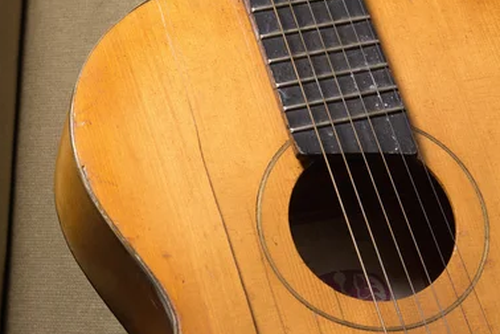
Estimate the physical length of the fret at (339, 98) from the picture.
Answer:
5.7 cm
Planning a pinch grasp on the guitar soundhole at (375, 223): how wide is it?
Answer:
8.5 cm
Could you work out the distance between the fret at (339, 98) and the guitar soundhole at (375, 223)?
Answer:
7.3 cm
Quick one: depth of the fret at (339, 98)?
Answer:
65.7 cm
